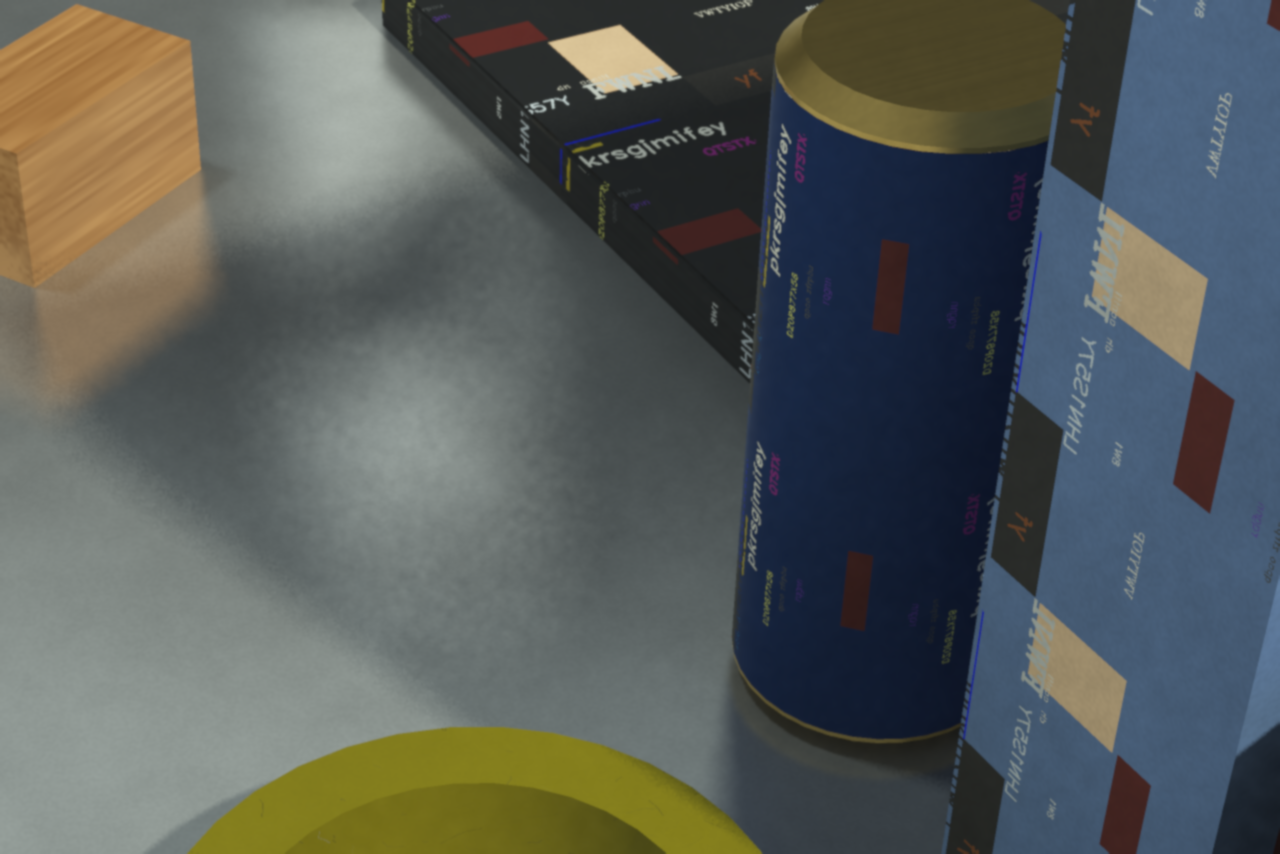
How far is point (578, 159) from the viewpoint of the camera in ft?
1.979

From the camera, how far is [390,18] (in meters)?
0.678

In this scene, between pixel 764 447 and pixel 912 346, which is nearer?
pixel 912 346

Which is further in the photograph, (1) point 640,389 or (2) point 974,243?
(1) point 640,389

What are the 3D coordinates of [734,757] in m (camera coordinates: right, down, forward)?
(0.017, 0.061, 0.463)

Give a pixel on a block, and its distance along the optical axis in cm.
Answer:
[88,135], 57.7 cm

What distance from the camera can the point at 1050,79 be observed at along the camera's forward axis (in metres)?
0.396

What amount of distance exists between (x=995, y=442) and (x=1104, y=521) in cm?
9.0

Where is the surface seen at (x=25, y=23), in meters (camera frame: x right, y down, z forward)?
(-0.166, -0.109, 0.679)

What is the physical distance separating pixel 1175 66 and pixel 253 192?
0.355 meters

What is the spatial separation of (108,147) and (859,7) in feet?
0.770

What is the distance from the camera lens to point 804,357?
419 millimetres

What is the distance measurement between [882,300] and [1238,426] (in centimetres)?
10.6

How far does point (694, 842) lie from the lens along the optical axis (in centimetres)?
41.2

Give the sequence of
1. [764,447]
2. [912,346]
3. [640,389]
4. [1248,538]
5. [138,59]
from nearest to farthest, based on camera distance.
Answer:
[1248,538] < [912,346] < [764,447] < [640,389] < [138,59]

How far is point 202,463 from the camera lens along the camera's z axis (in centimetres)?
52.8

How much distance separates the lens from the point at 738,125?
0.618 metres

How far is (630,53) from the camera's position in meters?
0.645
